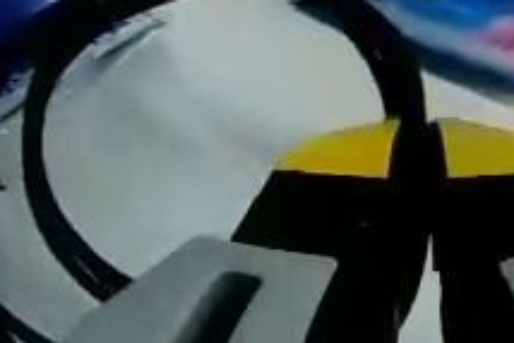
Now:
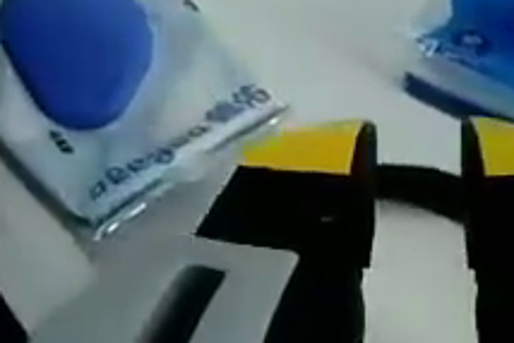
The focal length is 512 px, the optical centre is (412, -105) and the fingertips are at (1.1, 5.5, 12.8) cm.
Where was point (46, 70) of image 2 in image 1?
out of view
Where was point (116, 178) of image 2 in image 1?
[11, 88]
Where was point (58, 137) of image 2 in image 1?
out of view
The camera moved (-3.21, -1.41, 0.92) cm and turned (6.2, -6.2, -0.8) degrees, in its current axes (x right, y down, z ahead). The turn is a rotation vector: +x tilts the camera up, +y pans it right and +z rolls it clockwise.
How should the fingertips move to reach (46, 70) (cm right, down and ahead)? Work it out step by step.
Same point in image 1: out of view, so can't triangulate
Estimated depth ≈ 17.9 cm
Right of the camera ≈ -16.7 cm
Down from the camera ≈ 8.0 cm
Offset = (right, down, depth) - fingertips = (-16.7, 8.0, 17.9) - (1.1, 5.5, 12.8) = (-17.8, 2.5, 5.1) cm
Between the fingers? no
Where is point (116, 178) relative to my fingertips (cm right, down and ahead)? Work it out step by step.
Same point in image 1: (11, 88)
Lens distortion: too large to triangulate
Estimated depth ≈ 13.7 cm
Right of the camera ≈ -10.4 cm
Down from the camera ≈ 10.0 cm
Offset = (right, down, depth) - fingertips = (-10.4, 10.0, 13.7) - (1.1, 5.5, 12.8) = (-11.5, 4.5, 0.9) cm
Between the fingers? no
